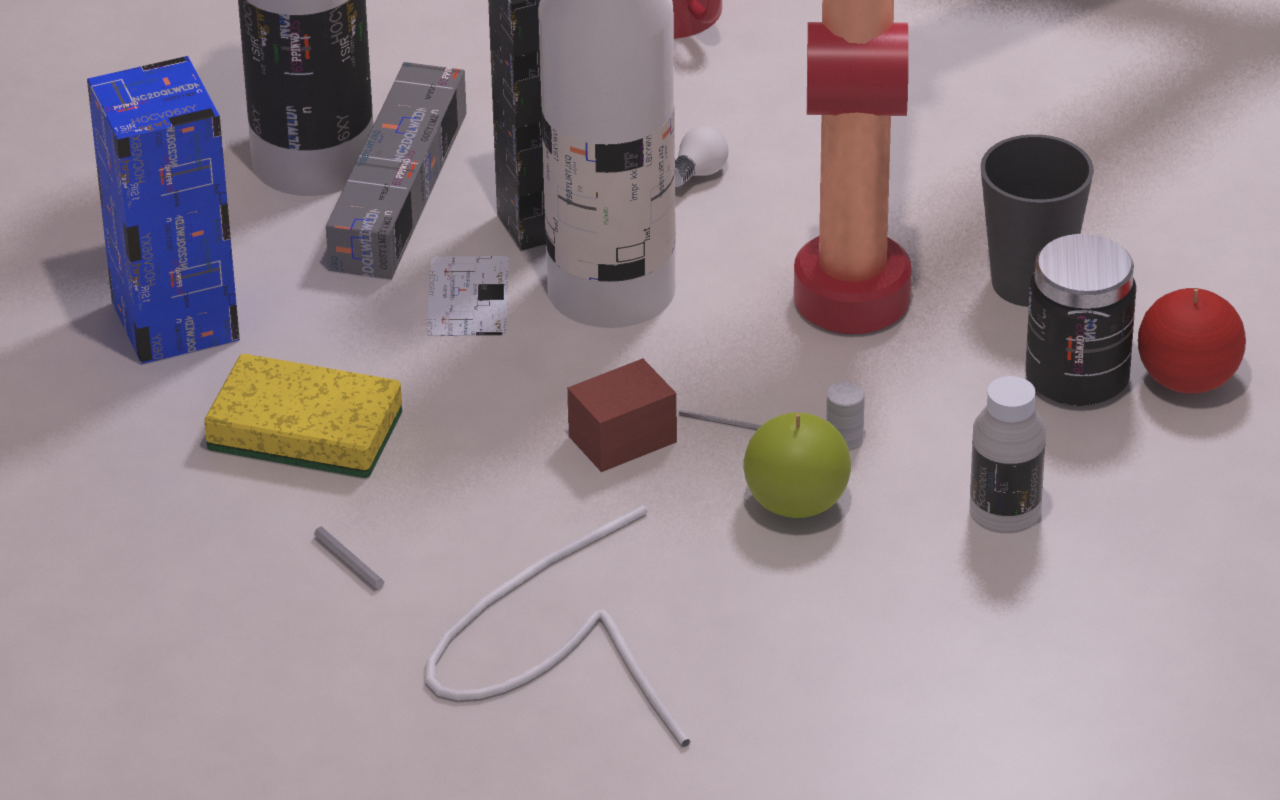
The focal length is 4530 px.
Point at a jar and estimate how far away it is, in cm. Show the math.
Position in the image: (1081, 320)
Edge pixels: (1074, 405), (1087, 234)
Span in the image = √((1087 - 1074)² + (405 - 234)²) = 171 px
Real span ≈ 11.4 cm
Distance = focal length · real span / span in the image = 4530 · 11.4 / 171 = 302.0 cm
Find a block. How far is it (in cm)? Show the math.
Position in the image: (622, 415)
Edge pixels: (569, 435), (676, 394)
Span in the image = √((676 - 569)² + (435 - 394)²) = 115 px
Real span ≈ 7.7 cm
Distance = focal length · real span / span in the image = 4530 · 7.7 / 115 = 303.3 cm
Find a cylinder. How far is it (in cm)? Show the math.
Position in the image: (847, 411)
Edge pixels: (844, 439), (846, 382)
Span in the image = √((846 - 844)² + (439 - 382)²) = 57 px
Real span ≈ 3.7 cm
Distance = focal length · real span / span in the image = 4530 · 3.7 / 57 = 294.1 cm
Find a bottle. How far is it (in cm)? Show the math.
Position in the image: (1007, 458)
Edge pixels: (972, 453), (1044, 456)
Span in the image = √((1044 - 972)² + (456 - 453)²) = 72 px
Real span ≈ 4.6 cm
Distance = focal length · real span / span in the image = 4530 · 4.6 / 72 = 289.4 cm
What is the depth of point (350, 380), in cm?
298.8
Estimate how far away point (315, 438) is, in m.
2.944
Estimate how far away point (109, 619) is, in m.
2.852
